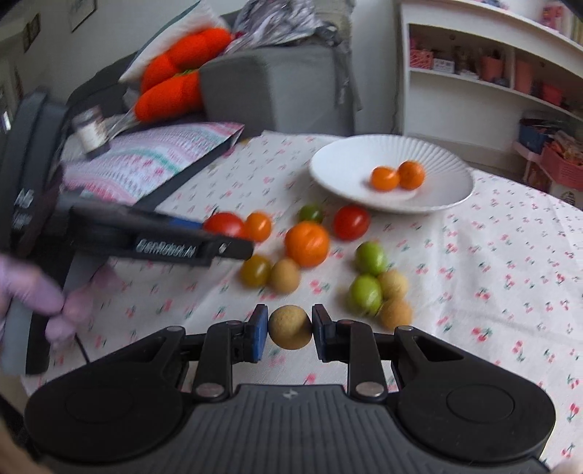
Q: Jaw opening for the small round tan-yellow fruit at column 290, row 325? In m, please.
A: Close to 0.022 meters.
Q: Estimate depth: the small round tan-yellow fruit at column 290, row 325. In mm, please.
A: The camera is 133 millimeters from the small round tan-yellow fruit at column 290, row 325.
